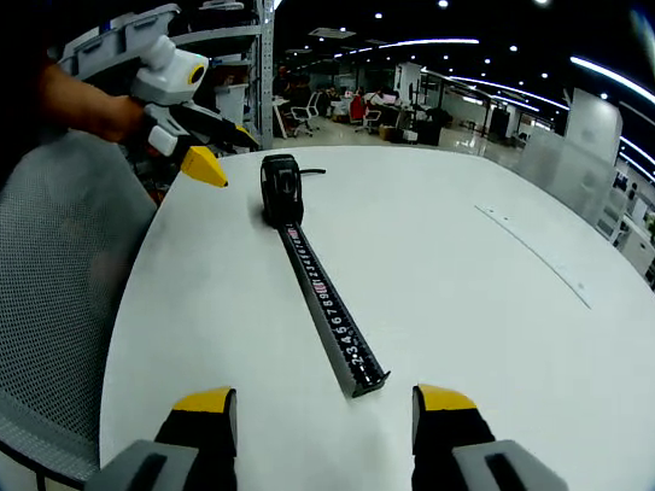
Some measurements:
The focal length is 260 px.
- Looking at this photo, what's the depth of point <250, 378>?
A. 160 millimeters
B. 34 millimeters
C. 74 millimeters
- A
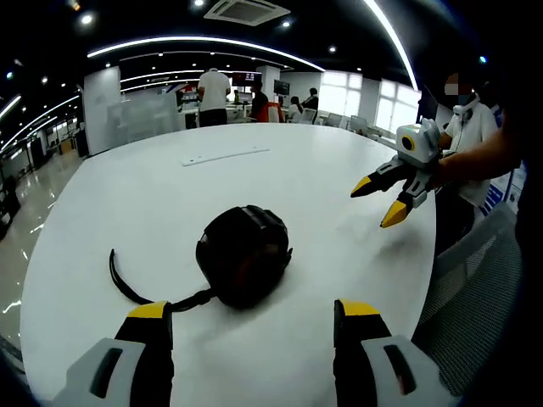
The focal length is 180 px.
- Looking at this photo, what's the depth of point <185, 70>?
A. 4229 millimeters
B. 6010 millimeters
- A
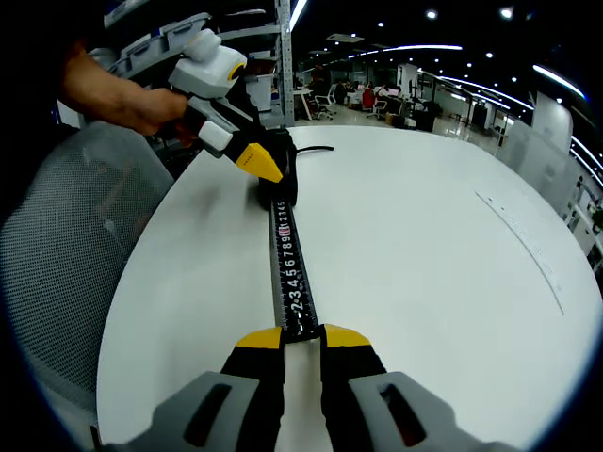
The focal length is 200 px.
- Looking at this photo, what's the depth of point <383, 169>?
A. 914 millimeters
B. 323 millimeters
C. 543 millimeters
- B
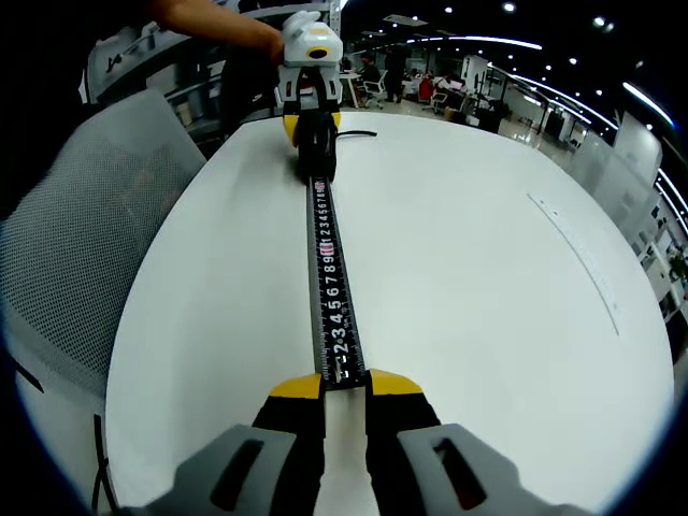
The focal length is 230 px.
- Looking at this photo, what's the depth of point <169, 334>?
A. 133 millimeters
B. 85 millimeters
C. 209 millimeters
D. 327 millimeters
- A
